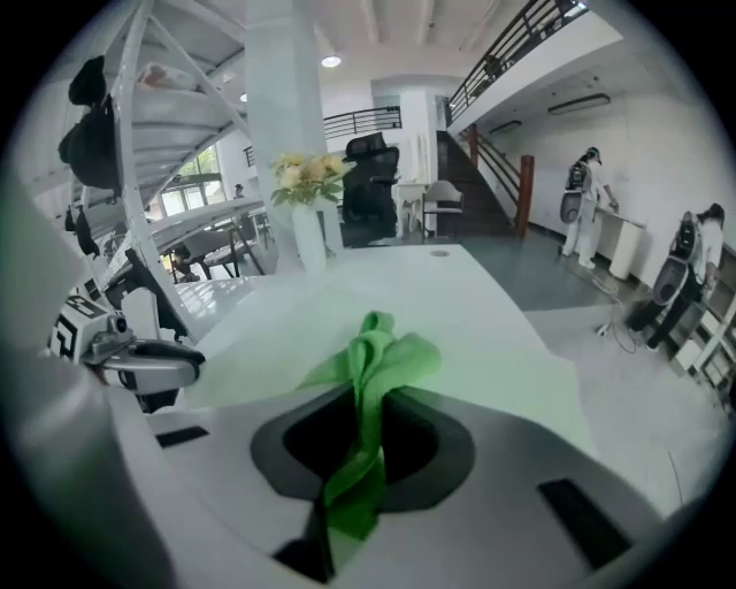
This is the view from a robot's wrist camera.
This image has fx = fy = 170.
Find the distance between the spot at 429,221 and the camera. Measure in mm.
=> 2294 mm.
Can you tell if the spot at 353,360 is closer to the camera than the spot at 504,353? (yes/no)
=> Yes.
Of the two, the spot at 360,347 and the spot at 288,143, which is closest to the camera?
=> The spot at 360,347.
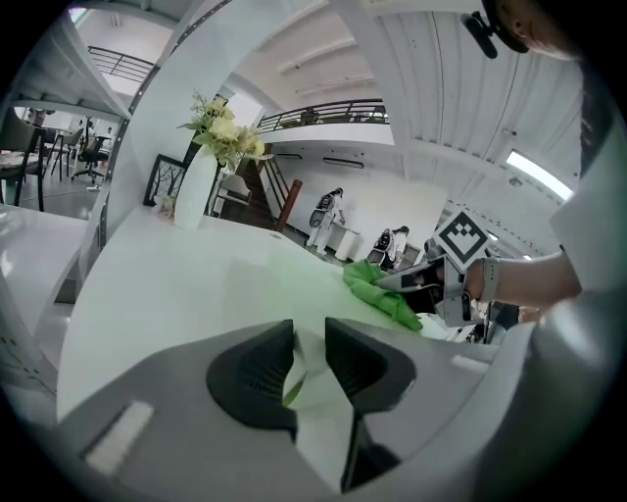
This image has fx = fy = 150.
Find the distance between the spot at 176,251 and the camera. Measure in mm.
=> 205 mm.
Can you tell if the spot at 252,208 is closer to the camera than the spot at 182,168? (yes/no)
=> No.
Of the two, the spot at 343,152 and the spot at 336,121, which is closest to the camera?
=> The spot at 336,121.
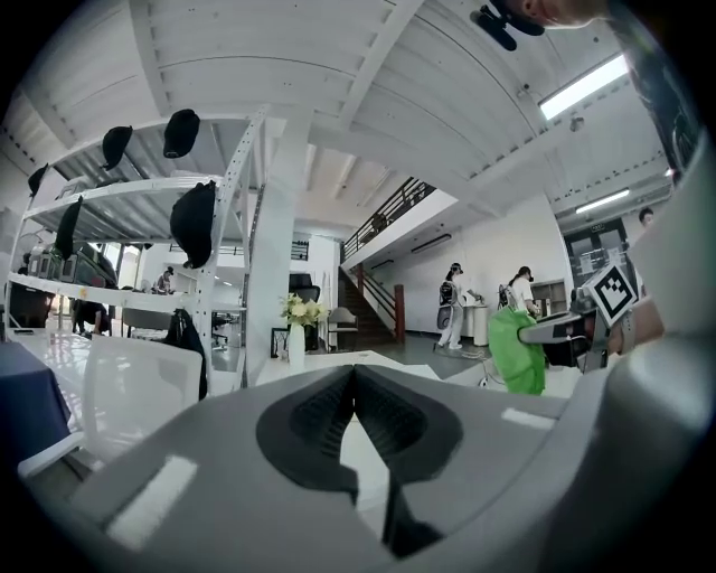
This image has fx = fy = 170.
Find the distance between the spot at 369,156 and the camera. Measure in mm.
=> 1539 mm.
Can you tell if the spot at 509,279 is closer to the camera than the spot at 442,246? (yes/no)
=> Yes.
Of the two, the spot at 308,285 and the spot at 365,229, which is closest to the camera?
=> The spot at 308,285.
